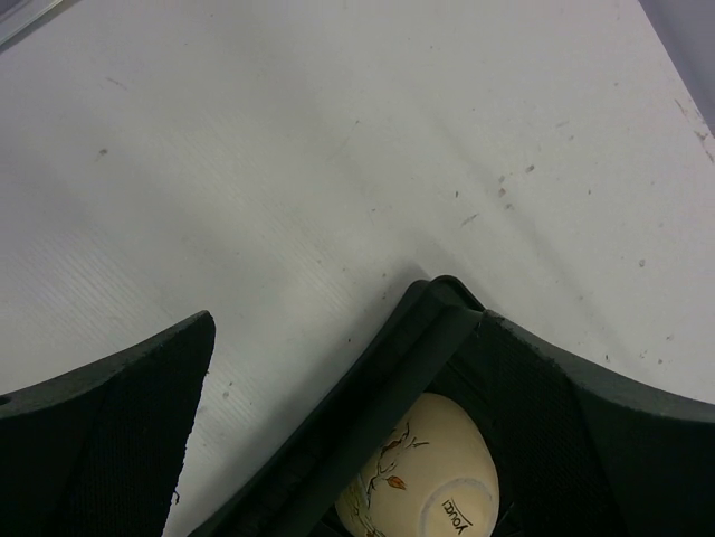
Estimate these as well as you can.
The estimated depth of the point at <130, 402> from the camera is 3.8 in.
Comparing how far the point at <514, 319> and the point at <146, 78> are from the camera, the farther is the point at <514, 319>.
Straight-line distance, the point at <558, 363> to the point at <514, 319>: 12.4 in.
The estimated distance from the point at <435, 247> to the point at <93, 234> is 10.1 in.
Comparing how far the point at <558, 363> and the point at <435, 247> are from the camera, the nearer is the point at <558, 363>.
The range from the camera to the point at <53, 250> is 11.4 in.
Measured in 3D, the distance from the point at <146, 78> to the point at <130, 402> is 11.0 in.
